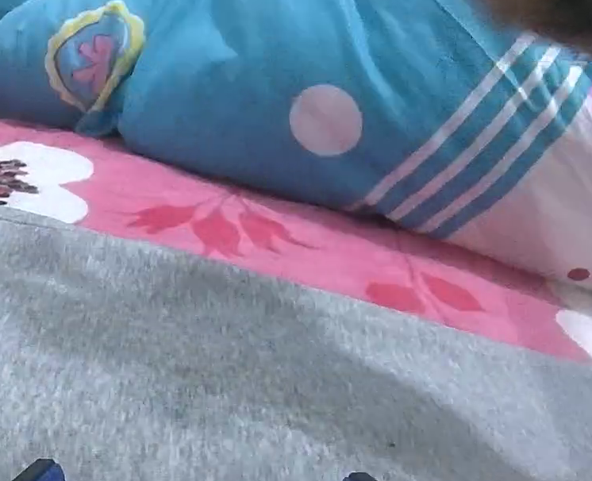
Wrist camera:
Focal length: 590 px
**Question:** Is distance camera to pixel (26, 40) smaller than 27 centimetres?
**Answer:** No.

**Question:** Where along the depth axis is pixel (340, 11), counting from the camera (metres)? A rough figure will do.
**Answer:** 0.48 metres.

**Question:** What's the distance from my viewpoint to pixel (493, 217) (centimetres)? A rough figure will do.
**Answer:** 49 centimetres.

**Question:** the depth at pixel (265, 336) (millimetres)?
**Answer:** 254 millimetres.

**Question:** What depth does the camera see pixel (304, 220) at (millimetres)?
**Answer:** 496 millimetres.

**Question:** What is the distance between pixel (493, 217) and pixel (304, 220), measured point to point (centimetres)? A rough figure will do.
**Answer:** 16 centimetres.

